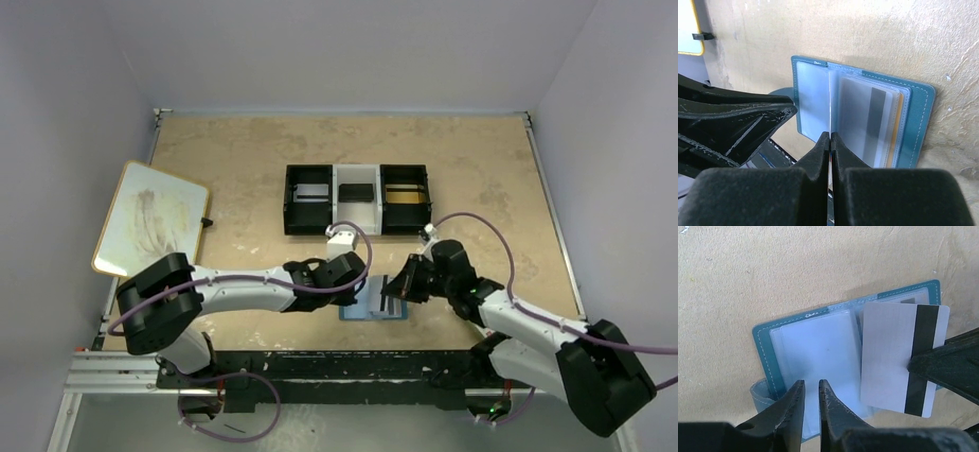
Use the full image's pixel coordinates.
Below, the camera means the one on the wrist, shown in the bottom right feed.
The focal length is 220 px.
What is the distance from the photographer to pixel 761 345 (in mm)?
155

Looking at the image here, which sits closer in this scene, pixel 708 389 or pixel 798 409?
pixel 798 409

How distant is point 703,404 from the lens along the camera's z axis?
0.503 feet

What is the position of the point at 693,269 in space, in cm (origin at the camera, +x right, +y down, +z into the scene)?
(-8.7, -4.4, 13.8)

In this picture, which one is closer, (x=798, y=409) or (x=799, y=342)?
(x=798, y=409)

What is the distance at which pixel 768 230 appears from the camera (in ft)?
0.485

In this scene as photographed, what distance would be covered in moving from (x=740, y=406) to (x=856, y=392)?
9.2cm

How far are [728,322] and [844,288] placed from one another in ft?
0.292

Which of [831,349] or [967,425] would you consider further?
[967,425]

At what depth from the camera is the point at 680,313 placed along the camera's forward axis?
0.459 ft

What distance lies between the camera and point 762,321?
157 millimetres

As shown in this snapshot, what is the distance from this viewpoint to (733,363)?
15.5 centimetres

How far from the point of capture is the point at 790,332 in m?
0.159

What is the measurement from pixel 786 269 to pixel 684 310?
0.241 feet

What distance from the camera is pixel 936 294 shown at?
0.629 ft

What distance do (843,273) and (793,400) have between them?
108 millimetres

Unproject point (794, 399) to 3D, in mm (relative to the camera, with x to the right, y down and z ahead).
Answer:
(-16, 29, 103)
